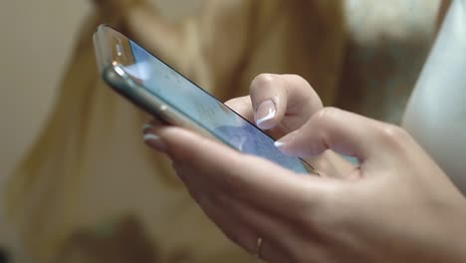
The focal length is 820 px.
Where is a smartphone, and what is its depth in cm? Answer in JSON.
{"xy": [179, 99], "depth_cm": 37.9}
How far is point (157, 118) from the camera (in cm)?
35.9
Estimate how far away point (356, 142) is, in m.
0.40
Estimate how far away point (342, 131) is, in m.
0.40
